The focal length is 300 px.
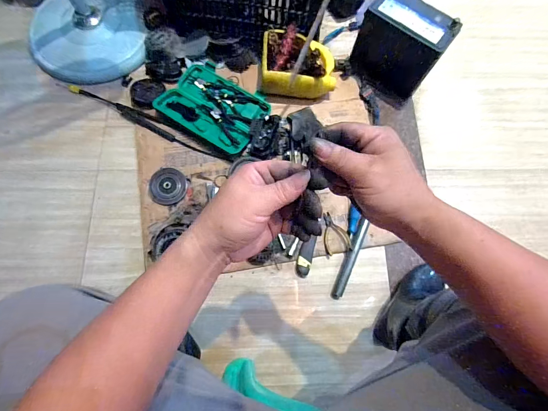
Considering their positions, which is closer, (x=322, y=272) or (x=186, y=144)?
(x=322, y=272)

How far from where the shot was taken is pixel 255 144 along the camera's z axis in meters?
0.80

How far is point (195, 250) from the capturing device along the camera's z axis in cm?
26.2

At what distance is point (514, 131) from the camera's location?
0.99 meters

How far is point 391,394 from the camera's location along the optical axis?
37.3 centimetres

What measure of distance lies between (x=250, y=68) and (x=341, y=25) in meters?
0.37

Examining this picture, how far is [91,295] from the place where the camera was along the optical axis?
1.197 feet

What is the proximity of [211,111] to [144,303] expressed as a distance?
722mm

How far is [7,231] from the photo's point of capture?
787 millimetres

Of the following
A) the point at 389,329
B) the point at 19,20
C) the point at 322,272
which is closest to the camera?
the point at 389,329

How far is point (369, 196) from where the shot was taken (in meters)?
0.26

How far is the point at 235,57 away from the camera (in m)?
0.94

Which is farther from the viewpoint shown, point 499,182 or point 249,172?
point 499,182

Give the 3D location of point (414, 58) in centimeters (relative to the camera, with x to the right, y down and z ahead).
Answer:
(39.0, -40.9, 82.7)

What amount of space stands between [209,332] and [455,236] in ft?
2.09

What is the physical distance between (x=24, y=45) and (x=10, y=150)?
40.7cm

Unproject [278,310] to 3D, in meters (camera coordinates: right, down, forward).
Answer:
(0.011, 0.270, 0.762)

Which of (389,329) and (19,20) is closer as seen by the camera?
(389,329)

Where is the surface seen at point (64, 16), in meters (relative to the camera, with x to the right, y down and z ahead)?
(-0.676, -0.610, 0.960)

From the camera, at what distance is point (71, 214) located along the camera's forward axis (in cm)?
80.7

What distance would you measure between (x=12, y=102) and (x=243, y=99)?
0.71m

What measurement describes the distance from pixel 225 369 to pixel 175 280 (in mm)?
558

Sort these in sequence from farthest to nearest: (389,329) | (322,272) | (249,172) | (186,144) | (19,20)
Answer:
(19,20) > (186,144) > (322,272) > (389,329) > (249,172)
